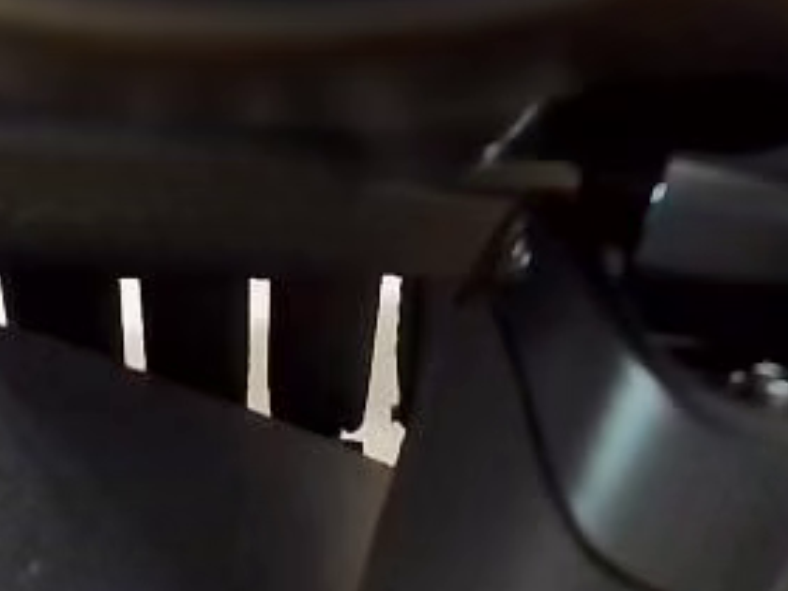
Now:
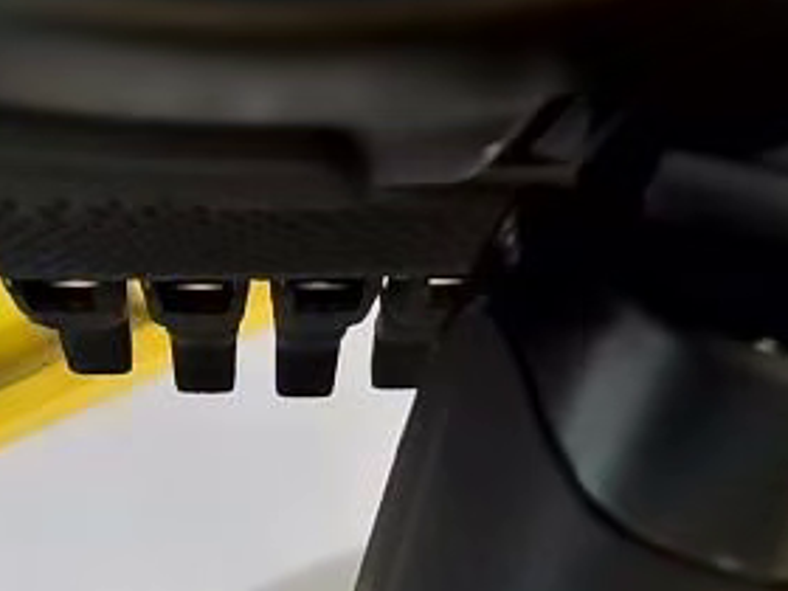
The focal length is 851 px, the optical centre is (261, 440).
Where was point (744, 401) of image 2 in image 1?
on the gripper
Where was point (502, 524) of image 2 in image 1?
on the gripper
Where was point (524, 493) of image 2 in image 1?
on the gripper
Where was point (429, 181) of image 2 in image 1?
on the gripper
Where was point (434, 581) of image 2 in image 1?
on the gripper
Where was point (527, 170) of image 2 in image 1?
on the gripper
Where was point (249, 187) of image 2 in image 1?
on the gripper
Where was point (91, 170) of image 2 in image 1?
on the gripper
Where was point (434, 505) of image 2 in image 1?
on the gripper
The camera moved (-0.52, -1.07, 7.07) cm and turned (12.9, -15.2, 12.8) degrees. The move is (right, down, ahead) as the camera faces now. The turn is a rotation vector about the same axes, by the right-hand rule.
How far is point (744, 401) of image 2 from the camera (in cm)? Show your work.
In image 1: it moves with the camera, so can't triangulate
Estimated depth ≈ 5.5 cm
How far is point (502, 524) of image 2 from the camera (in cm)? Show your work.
In image 1: it moves with the camera, so can't triangulate
Estimated depth ≈ 6.5 cm
